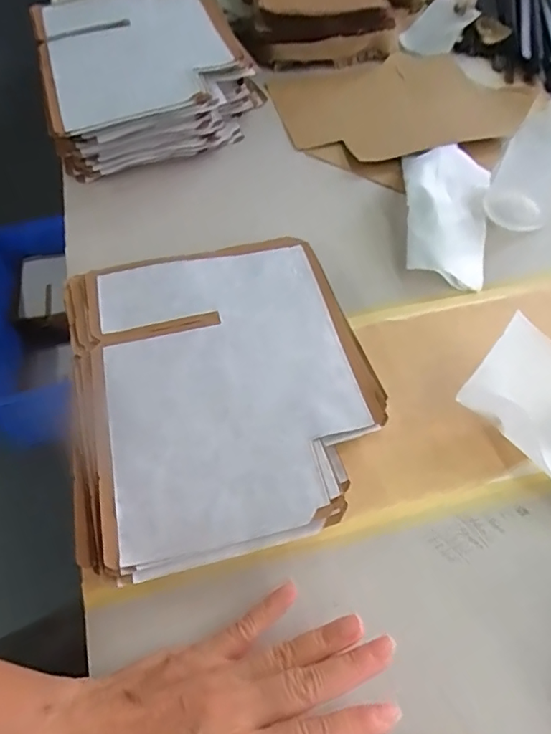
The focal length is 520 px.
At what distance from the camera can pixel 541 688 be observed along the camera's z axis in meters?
0.30

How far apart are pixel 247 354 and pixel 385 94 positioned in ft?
1.33

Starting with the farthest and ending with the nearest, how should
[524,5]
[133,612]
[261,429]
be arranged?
[524,5], [261,429], [133,612]

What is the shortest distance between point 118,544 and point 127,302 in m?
0.19

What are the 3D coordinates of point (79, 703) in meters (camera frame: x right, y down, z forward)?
(-0.100, 0.171, 0.262)

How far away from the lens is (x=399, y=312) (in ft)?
1.48

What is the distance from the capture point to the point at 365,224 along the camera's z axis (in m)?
0.51

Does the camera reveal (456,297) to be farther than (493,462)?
Yes

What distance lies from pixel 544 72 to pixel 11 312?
112.6cm

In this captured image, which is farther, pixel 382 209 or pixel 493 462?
pixel 382 209

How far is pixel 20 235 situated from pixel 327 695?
3.926 feet

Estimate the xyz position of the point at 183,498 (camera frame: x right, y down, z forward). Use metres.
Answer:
(-0.060, 0.086, 0.337)

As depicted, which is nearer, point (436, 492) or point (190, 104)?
point (436, 492)

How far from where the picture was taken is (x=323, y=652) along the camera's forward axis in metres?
0.28

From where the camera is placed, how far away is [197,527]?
326 mm

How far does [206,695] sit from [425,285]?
1.160ft

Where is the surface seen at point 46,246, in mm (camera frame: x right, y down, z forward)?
(-545, -287, 1232)

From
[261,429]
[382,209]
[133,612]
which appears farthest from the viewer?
[382,209]

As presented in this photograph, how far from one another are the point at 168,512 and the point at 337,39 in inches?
23.31

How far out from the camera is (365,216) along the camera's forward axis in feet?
1.69

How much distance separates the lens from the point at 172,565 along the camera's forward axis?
0.31 metres

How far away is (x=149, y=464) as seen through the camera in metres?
0.35

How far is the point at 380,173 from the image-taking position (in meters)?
0.55
